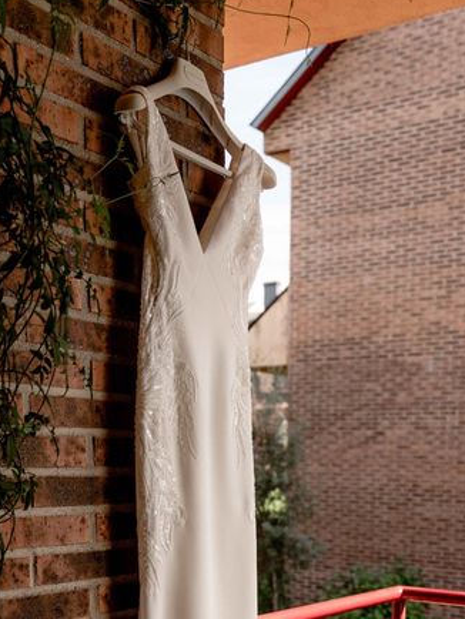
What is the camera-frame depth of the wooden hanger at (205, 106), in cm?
149.6
